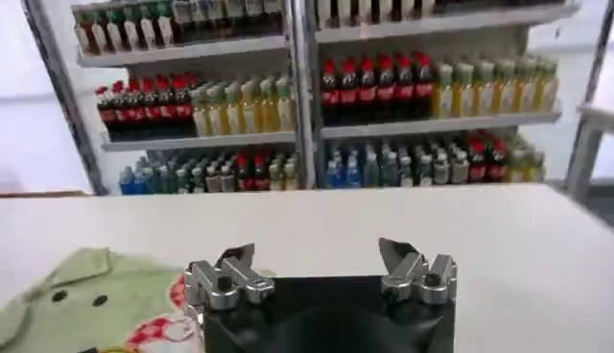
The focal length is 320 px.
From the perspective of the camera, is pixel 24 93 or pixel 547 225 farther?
pixel 24 93

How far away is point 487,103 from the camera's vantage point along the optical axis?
1192mm

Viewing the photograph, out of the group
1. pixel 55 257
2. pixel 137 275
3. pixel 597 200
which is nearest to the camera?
pixel 137 275

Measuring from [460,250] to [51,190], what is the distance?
9.394 ft

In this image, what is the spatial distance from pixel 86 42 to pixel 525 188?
63.16 inches

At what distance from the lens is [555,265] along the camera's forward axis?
0.363 metres

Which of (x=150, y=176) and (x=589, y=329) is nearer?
(x=589, y=329)

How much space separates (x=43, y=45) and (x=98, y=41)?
0.181 metres

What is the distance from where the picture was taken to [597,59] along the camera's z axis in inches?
39.91

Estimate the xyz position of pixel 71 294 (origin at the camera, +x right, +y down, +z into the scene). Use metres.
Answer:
(-0.299, 0.139, 0.392)

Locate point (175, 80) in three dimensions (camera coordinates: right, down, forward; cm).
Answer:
(-61.0, -46.0, 141.8)

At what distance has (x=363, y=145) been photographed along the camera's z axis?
1475 mm

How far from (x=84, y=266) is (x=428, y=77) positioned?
1.186m

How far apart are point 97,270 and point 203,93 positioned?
103.6cm

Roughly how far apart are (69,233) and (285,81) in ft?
3.063

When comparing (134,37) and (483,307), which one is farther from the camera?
(134,37)

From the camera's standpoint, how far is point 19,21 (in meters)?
1.871

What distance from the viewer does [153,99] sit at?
1.333m

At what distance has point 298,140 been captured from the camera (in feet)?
4.040

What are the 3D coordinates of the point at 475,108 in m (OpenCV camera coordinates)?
(0.627, -0.281, 1.204)

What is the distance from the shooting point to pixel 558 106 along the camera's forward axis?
3.876ft

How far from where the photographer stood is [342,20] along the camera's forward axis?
117.6 cm

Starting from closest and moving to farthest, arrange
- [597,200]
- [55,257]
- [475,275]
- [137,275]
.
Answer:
[475,275] < [137,275] < [55,257] < [597,200]
